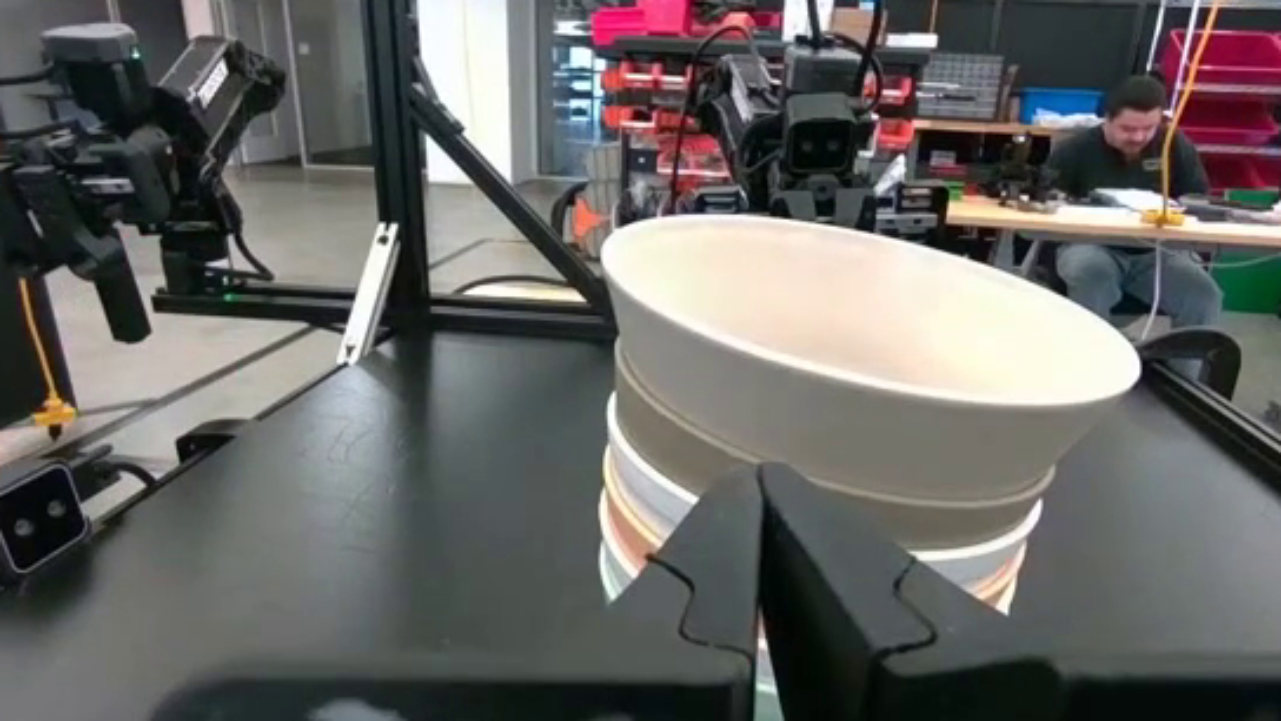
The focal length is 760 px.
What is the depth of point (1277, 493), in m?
0.486
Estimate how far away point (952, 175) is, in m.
2.332
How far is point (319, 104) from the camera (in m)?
4.539
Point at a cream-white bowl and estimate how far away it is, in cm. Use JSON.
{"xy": [757, 305], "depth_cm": 30.3}
